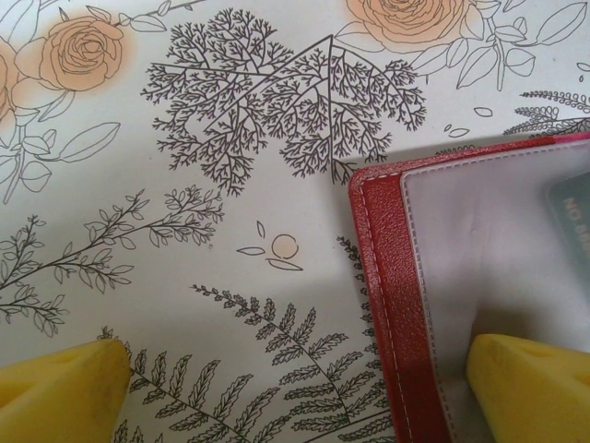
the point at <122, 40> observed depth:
11.4 cm.
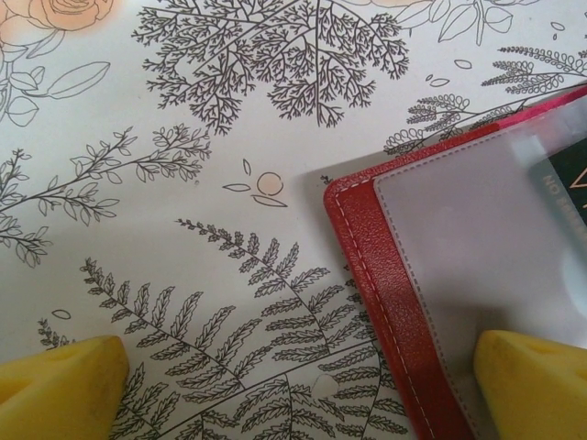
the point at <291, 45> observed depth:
11.2 cm.
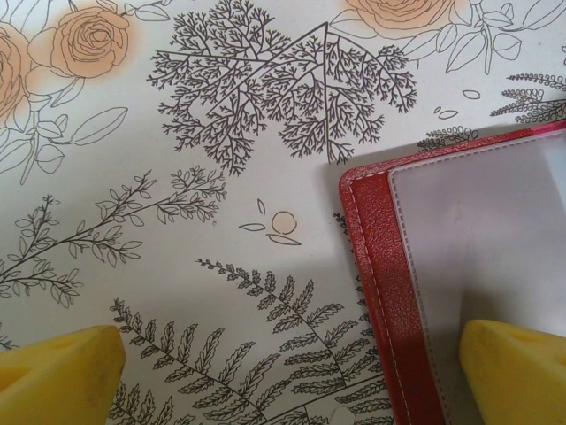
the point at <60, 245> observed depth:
10.7 cm.
